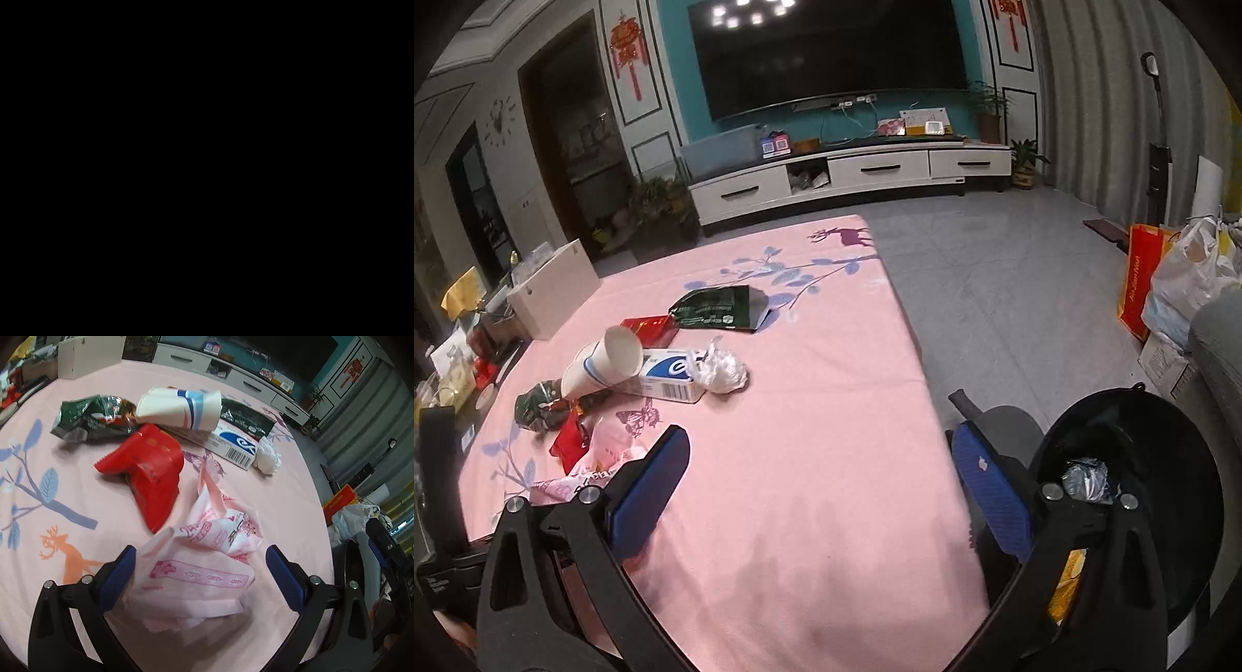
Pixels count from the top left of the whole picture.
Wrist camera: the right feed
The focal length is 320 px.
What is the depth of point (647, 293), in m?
0.455
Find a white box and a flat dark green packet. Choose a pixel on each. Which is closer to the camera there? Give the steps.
White box: at (553, 295), depth ≈ 43.4 cm
Flat dark green packet: at (719, 308), depth ≈ 33.2 cm
Comparison: 33.2 < 43.4
Closer: flat dark green packet
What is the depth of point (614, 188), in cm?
263.7
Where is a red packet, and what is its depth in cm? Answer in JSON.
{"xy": [653, 328], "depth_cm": 32.9}
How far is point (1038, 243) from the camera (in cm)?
118.4
